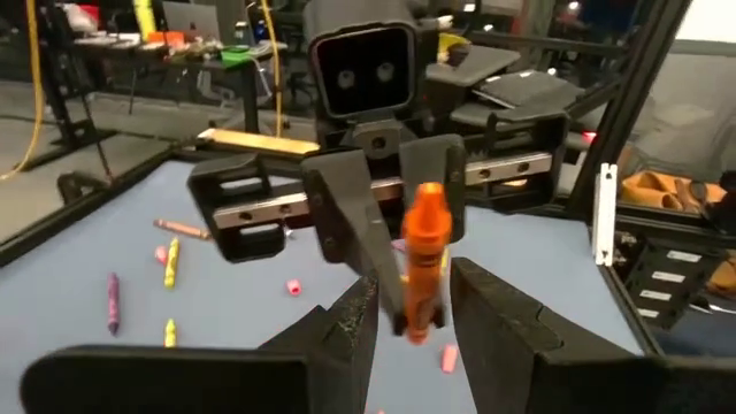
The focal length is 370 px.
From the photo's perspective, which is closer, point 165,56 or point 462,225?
point 462,225

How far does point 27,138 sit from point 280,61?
2.027 m

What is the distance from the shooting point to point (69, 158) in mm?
2487

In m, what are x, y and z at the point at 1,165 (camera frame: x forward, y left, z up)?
(2.342, 2.345, 0.291)

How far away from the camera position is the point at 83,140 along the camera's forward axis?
2.663 m

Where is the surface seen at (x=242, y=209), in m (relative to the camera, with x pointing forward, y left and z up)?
(0.184, 0.064, 0.001)

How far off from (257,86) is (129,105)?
6.775ft

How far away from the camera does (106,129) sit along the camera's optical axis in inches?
117.53

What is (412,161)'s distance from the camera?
16.4 cm

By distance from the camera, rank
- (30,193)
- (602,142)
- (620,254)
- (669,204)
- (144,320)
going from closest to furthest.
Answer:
(144,320) → (602,142) → (620,254) → (669,204) → (30,193)

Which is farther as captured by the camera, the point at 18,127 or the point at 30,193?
the point at 18,127

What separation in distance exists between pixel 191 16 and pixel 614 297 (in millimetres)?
2449

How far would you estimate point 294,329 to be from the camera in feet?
0.216

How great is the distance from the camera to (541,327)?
6.5cm

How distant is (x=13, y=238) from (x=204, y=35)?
6.769 feet

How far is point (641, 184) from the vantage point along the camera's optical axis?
109.2cm

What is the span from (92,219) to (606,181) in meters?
0.748

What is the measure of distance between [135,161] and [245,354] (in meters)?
3.017

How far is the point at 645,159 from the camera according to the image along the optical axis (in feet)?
3.916

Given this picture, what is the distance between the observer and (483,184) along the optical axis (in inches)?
8.05

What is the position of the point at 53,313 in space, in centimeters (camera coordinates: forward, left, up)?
(37.4, 32.3, -10.4)

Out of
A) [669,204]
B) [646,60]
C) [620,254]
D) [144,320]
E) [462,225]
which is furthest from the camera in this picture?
[669,204]

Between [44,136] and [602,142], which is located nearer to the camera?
[602,142]
